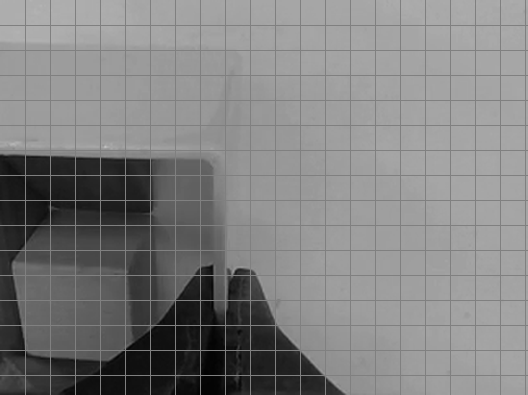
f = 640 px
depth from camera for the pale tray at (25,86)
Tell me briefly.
It's about 142 mm away.
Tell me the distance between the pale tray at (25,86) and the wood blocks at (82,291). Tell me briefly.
Around 64 mm, point to point.
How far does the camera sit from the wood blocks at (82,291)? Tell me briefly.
Approximately 180 mm.
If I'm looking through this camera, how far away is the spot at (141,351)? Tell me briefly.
About 94 mm.
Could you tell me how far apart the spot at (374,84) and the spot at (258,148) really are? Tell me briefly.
Around 93 mm, point to point.
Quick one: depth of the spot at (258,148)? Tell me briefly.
It's about 358 mm away.
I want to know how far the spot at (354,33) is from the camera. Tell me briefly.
The camera is 393 mm from the spot at (354,33).
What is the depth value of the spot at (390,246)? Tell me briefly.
That's 402 mm.
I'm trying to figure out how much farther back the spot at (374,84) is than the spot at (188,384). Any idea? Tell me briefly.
I'd say 317 mm.
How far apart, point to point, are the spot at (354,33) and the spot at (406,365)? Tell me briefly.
210 mm or so.
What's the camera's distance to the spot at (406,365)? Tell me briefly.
The spot at (406,365) sits about 407 mm away.
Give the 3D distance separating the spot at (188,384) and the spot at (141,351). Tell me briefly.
Close to 15 mm.
